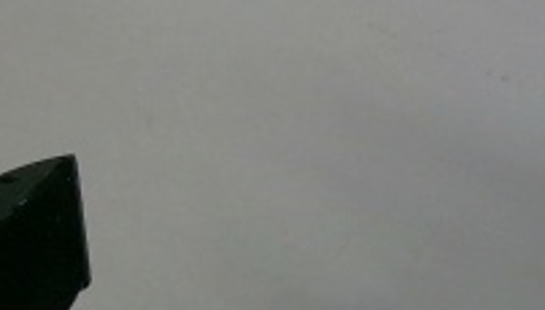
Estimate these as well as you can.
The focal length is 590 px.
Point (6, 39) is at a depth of 23 centimetres.
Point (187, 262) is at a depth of 16 centimetres.
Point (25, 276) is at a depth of 8 centimetres.
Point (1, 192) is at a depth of 8 centimetres.
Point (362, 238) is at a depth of 16 centimetres.
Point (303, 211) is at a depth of 17 centimetres.
